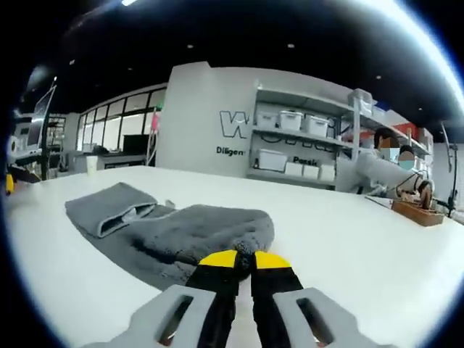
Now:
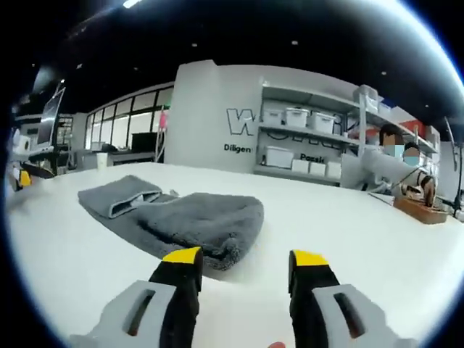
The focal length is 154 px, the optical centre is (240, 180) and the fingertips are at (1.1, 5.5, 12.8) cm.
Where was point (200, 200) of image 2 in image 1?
[201, 213]
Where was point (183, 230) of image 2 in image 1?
[188, 247]
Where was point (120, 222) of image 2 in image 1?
[111, 243]
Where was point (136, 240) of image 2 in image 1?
[130, 264]
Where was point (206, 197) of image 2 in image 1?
[207, 209]
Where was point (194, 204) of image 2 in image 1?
[195, 217]
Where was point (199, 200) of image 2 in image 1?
[199, 213]
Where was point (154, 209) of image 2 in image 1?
[150, 225]
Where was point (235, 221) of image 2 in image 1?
[244, 235]
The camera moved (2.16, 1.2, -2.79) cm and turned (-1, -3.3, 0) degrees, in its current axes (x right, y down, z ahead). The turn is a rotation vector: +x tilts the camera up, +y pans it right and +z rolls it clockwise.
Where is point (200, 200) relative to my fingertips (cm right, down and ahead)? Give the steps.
Same point in image 1: (201, 213)
Lens distortion: small
Corrected for the turn = (201, 213) rotated by (1, 3.3, 0) degrees = (210, 210)
Parallax in x = 210 - 200 = 10 px
Pixels from centre = 210 - 240 = -30 px
Depth = (focal length * move right - pixels from centre * move ahead) / parallax = (154 * 2.16 - (-30) * (-2.79)) / 10 = (332.64 - 83.7) / 10 = 248.94 / 10 = 24.9 cm
Right of the camera = (x - centre x) * depth / focal length = (200 - 240) * 24.9 / 154 = -6.5 cm
Down from the camera = (y - centre y) * depth / focal length = (200 - 180) * 24.9 / 154 = 3.2 cm
Offset = (right, down, depth) - fingertips = (-6.5, 3.2, 24.9) - (1.1, 5.5, 12.8) = (-7.6, -2.3, 12.1) cm
Between the fingers? no
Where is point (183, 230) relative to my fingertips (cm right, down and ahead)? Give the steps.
Same point in image 1: (188, 247)
Lens distortion: too large to triangulate
Estimated depth ~ 16.5 cm
Right of the camera ~ -6.6 cm
Down from the camera ~ 5.9 cm
Offset = (right, down, depth) - fingertips = (-6.6, 5.9, 16.5) - (1.1, 5.5, 12.8) = (-7.7, 0.4, 3.7) cm
Between the fingers? no
